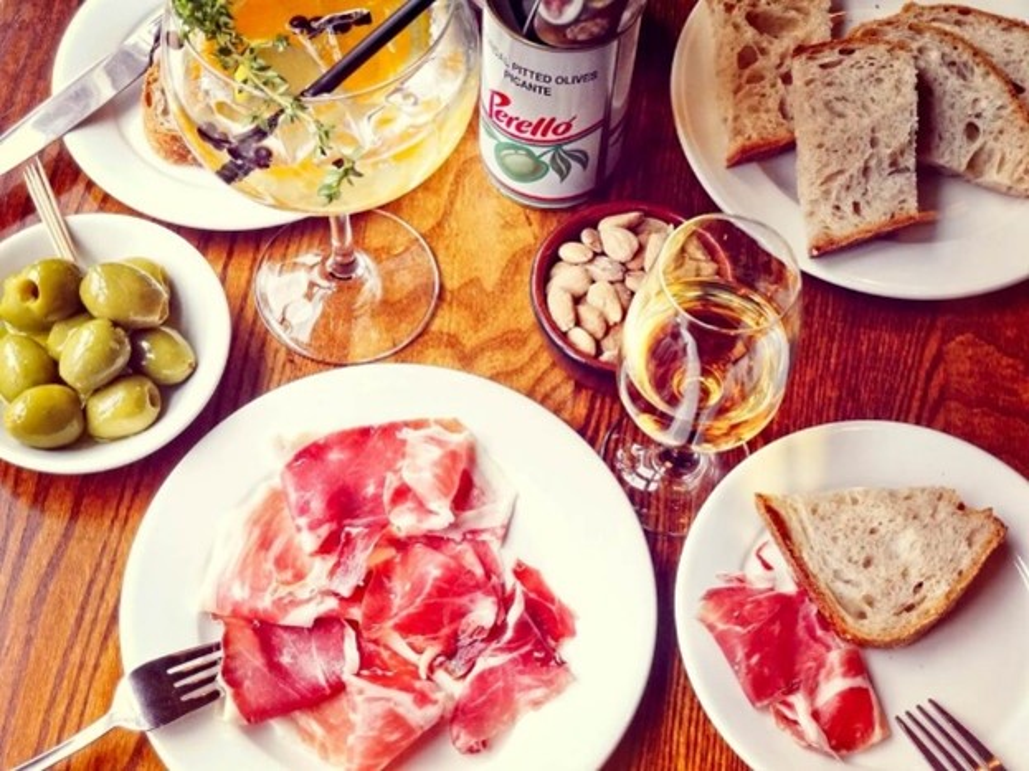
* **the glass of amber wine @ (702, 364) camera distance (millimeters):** 790
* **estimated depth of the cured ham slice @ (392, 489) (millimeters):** 838
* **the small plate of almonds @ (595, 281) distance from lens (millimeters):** 882
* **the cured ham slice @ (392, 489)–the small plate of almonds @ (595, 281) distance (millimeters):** 130
